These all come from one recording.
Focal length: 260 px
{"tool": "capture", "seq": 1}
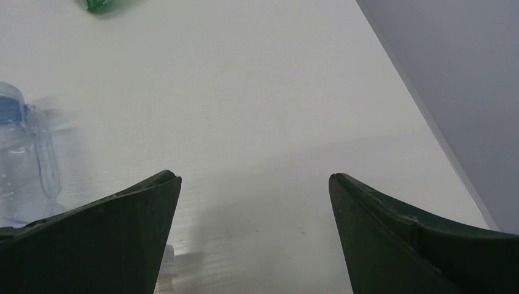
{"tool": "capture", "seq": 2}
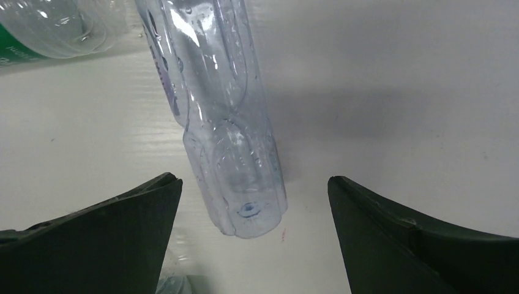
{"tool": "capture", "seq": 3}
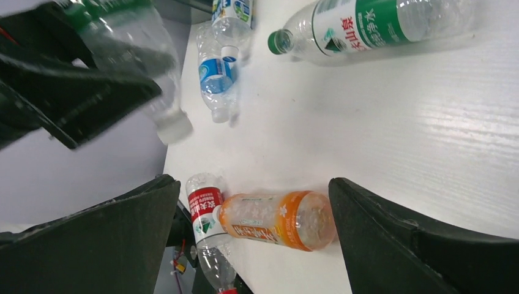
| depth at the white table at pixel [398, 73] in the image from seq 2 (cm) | 17.8 |
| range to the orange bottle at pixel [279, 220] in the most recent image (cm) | 28.6 |
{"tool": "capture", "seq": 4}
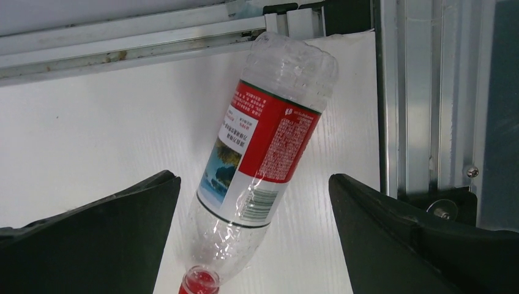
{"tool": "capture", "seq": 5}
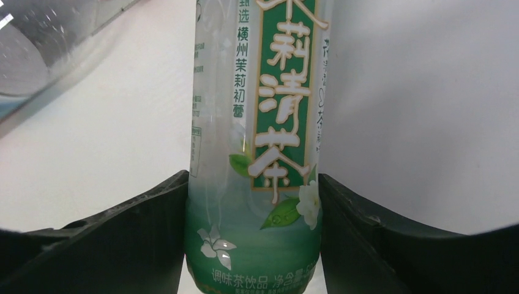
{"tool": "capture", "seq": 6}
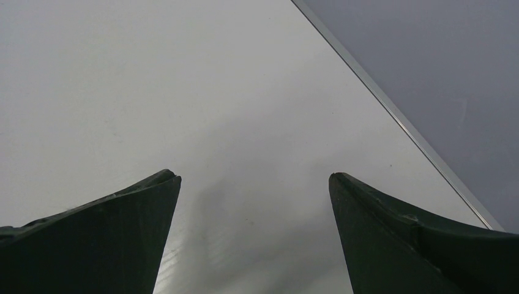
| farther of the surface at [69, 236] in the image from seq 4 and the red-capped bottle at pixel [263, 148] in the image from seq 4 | red-capped bottle at pixel [263, 148] in the image from seq 4 |
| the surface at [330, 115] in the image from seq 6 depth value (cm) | 23.4 |
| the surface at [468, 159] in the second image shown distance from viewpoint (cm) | 19.9 |
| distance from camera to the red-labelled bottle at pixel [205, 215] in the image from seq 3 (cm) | 45.1 |
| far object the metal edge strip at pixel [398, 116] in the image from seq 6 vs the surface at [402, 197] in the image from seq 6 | metal edge strip at pixel [398, 116] in the image from seq 6 |
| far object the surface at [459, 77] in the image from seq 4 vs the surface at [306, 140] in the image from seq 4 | surface at [459, 77] in the image from seq 4 |
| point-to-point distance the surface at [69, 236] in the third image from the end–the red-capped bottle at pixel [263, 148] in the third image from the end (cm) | 11.7 |
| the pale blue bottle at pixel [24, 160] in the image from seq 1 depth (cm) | 21.0 |
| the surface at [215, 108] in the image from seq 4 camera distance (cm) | 22.7 |
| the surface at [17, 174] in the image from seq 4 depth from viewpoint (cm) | 23.7 |
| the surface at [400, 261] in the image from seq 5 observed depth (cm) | 6.1 |
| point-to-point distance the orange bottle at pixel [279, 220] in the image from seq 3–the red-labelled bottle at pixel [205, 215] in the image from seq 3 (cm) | 20.4 |
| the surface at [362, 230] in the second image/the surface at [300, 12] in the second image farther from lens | surface at [300, 12] in the second image |
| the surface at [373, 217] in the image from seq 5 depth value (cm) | 8.4 |
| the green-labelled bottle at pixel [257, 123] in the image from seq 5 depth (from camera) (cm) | 9.3 |
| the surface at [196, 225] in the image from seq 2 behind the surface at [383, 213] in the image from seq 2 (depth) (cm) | 14.9 |
